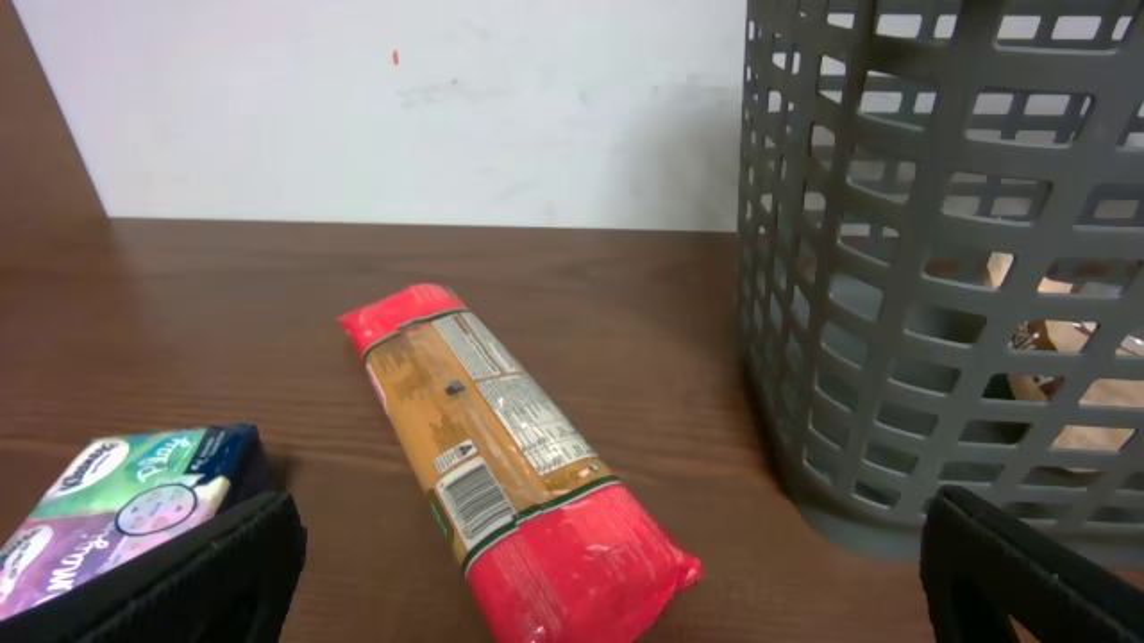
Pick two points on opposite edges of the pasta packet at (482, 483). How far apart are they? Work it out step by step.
True size ≈ 8.4 cm
Edge pixels: (440, 522), (560, 413)
Size in pixels = sqrt((560 - 440)^2 + (522 - 413)^2) = 162 px
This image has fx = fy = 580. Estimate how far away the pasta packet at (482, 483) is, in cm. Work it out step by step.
Distance = focal length * true size / size in pixels = 580 * 8.4 / 162 = 30.1 cm
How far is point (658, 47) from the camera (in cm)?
52.8
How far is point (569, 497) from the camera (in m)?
0.268
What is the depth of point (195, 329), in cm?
45.0
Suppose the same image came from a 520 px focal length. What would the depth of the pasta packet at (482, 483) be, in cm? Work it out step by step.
Distance = focal length * true size / size in pixels = 520 * 8.4 / 162 = 27.0 cm
